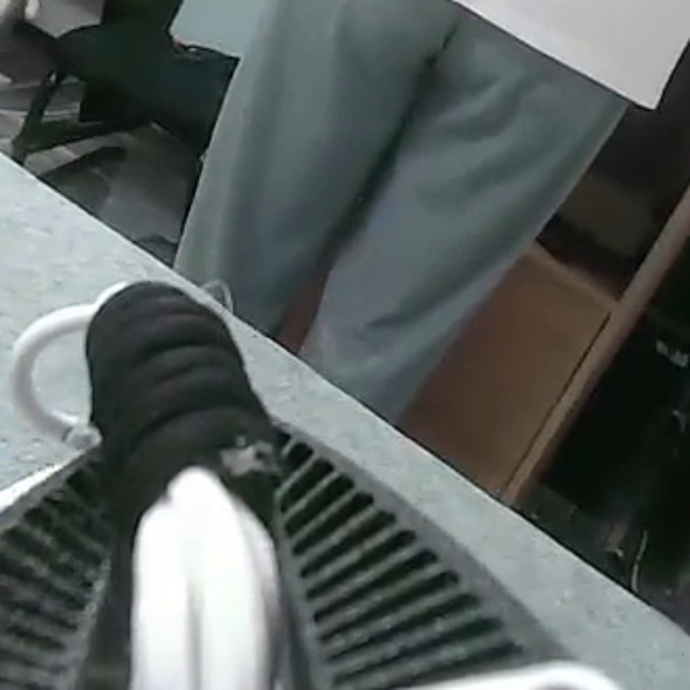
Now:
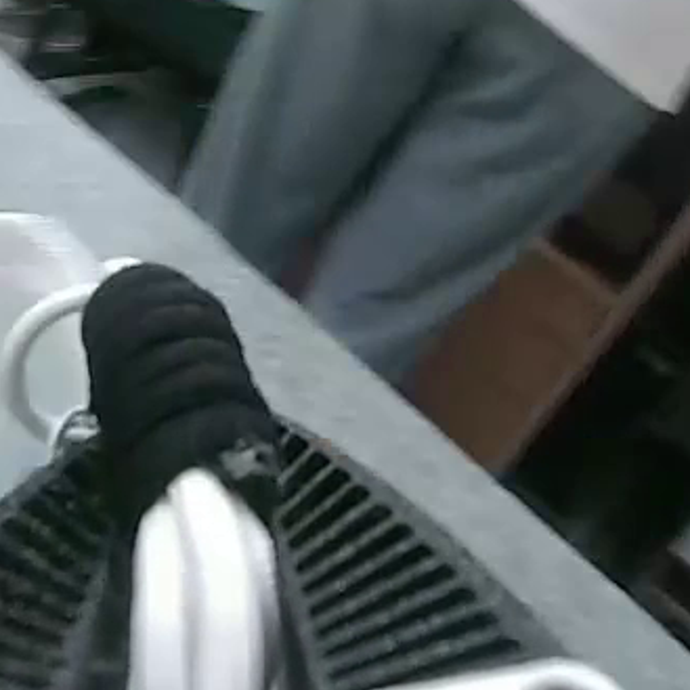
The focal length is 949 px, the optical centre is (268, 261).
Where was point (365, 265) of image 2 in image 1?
[367, 292]
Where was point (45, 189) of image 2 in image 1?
[45, 261]
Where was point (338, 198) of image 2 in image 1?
[334, 230]
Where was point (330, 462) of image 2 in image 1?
on the gripper
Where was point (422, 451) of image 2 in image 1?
[428, 474]
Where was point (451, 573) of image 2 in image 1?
on the gripper
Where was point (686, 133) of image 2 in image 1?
[670, 128]
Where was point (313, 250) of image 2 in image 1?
[316, 283]
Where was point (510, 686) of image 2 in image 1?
on the gripper
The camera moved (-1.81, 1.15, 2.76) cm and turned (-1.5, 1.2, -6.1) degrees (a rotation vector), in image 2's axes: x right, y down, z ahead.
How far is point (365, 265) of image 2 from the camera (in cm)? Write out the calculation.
Match in image 1: (367, 292)
Lens distortion: small
Without the rotation = (367, 292) rotated by (1.5, -1.2, 6.1) degrees = (344, 276)
Disparity in x = 344 − 365 = -21 px
Pixels from centre = 344 − 268 = 76 px
Depth = (focal length × move right − pixels from centre × move ahead) ÷ disparity = (949 × (-1.81) − 76 × 2.76) ÷ (-21) = (-1717.69 − 209.76) ÷ (-21) = -1927.45 ÷ (-21) = 91.8 cm
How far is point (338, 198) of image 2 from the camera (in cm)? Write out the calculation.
Match in image 1: (334, 230)
Lens distortion: small
Without the rotation = (334, 230) rotated by (1.5, -1.2, 6.1) degrees = (318, 211)
Disparity in x = 318 − 338 = -20 px
Pixels from centre = 318 − 268 = 50 px
Depth = (focal length × move right − pixels from centre × move ahead) ÷ disparity = (949 × (-1.81) − 50 × 2.76) ÷ (-20) = (-1717.69 − 138) ÷ (-20) = -1855.69 ÷ (-20) = 92.8 cm
